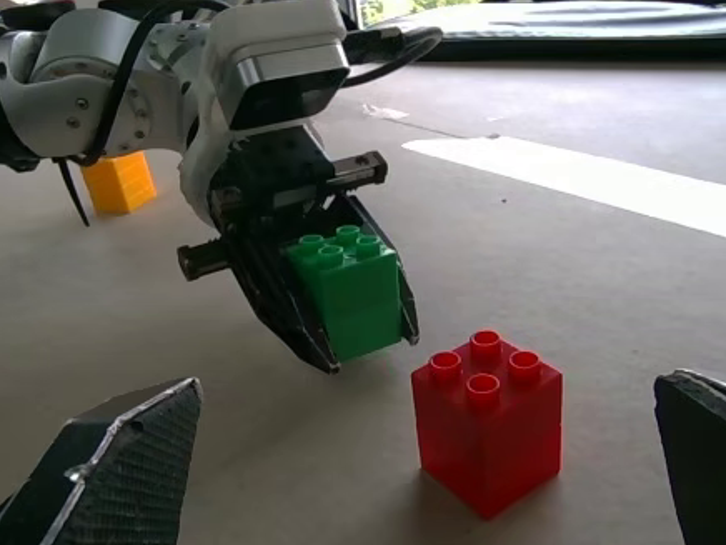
1. In the picture, would the red cube located at (485, 397) be moved right or left to get to the green cube located at (347, 269)?
Left.
2. Which vertical direction in the frame gets the green cube located at (347, 269) over to the red cube located at (485, 397)?
Down.
3. Given a 2.1 inches finger opening, is the red cube located at (485, 397) too wide? (Y/N)
N.
